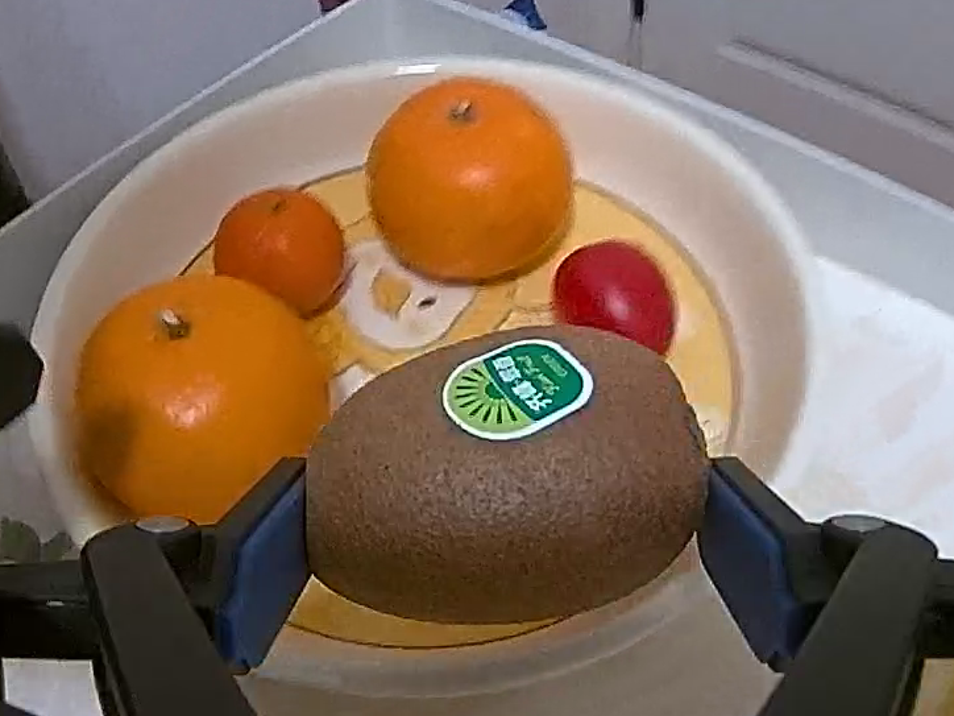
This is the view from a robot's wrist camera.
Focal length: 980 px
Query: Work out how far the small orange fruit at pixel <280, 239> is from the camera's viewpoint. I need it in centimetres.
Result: 25.8cm.
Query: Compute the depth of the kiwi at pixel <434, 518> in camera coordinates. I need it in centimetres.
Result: 11.9cm.
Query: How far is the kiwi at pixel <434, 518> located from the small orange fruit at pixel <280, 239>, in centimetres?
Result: 15.3cm.
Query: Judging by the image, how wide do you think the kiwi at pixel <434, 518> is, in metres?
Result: 0.053m.
